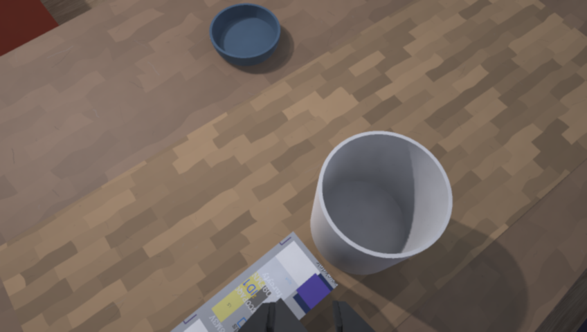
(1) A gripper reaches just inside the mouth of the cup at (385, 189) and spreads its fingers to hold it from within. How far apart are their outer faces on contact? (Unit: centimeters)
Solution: 8.6
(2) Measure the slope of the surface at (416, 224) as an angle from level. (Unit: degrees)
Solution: 89
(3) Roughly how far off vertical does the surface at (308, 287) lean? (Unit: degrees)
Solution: 90
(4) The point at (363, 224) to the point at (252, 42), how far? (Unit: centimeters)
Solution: 23.8
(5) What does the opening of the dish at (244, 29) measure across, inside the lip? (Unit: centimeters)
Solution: 7.3
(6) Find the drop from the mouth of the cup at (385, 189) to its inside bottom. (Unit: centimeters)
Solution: 9.4
